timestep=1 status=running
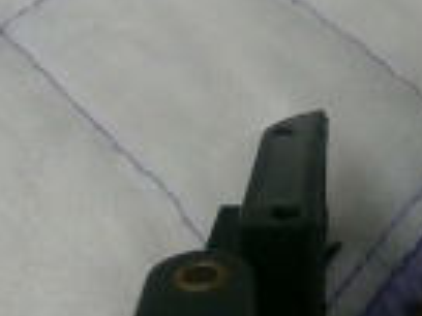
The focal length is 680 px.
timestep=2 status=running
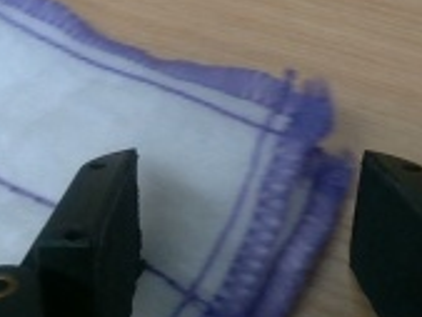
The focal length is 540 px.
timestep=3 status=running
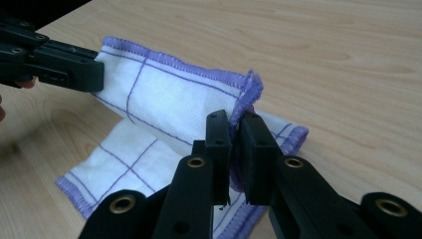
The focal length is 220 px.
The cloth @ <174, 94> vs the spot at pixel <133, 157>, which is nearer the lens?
the cloth @ <174, 94>

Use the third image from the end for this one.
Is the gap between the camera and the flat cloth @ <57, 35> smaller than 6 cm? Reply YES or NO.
NO

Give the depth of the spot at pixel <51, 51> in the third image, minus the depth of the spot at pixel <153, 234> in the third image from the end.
4.0 cm

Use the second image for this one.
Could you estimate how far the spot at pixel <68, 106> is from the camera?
12.9 cm

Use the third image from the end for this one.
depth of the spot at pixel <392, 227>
9.5 cm

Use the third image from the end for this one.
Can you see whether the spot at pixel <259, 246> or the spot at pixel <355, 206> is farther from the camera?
the spot at pixel <355, 206>

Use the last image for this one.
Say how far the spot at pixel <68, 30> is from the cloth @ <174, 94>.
40.5 cm

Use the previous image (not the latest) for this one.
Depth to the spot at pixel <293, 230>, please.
11.1 cm

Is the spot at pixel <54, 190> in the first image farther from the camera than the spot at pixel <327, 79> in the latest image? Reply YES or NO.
NO

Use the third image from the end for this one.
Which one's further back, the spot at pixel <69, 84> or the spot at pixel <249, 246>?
the spot at pixel <69, 84>

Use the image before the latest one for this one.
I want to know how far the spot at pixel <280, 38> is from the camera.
13.9 cm

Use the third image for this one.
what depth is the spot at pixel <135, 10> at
39.8 cm

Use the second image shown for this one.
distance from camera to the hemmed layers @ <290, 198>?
11.3 cm

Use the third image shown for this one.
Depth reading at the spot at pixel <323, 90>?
19.5 cm

